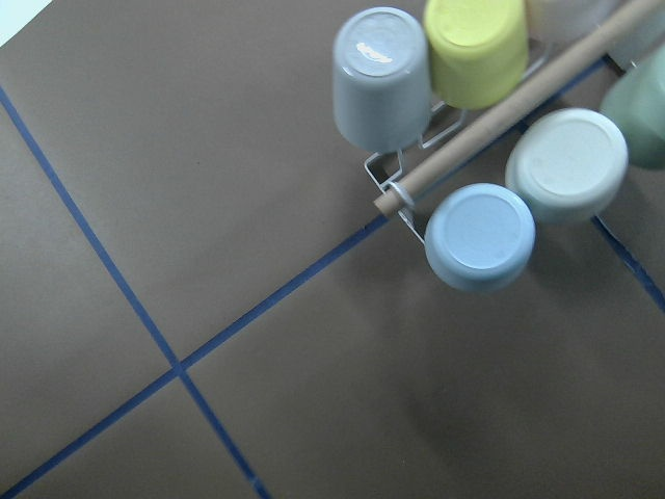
Estimate the distance from the camera to the point at [607, 232]. 0.419 metres from the camera.
What's the length of the vector from the point at [380, 347] to the point at [316, 43]? It comes to 0.297 metres.
What's the distance to the point at [316, 43] from the camera position? 0.466 metres, roughly.
Determine whether the point at [544, 310] is positioned farther from the camera than the point at [95, 160]. nope
The point at [104, 268] and the point at [613, 163]: which is further from the camera? My answer is the point at [104, 268].
